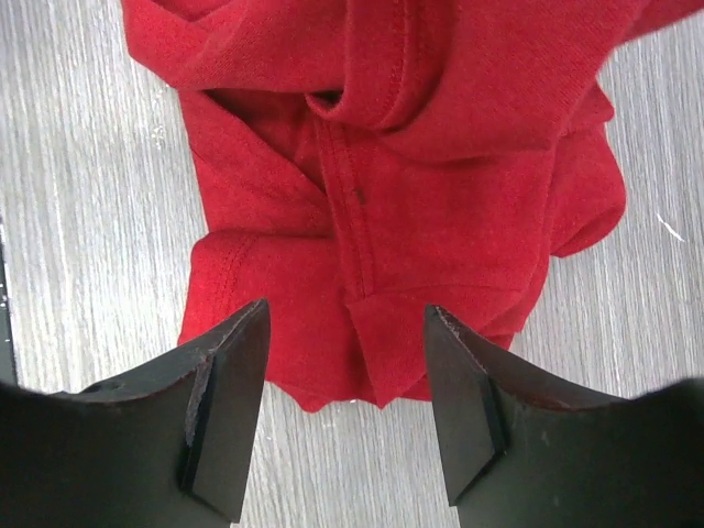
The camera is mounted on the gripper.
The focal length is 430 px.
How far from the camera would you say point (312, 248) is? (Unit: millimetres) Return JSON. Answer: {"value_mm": 208}
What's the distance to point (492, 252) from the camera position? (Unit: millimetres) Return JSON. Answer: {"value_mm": 184}
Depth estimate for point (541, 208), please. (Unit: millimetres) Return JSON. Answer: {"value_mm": 187}
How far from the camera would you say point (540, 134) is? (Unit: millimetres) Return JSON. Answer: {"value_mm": 129}
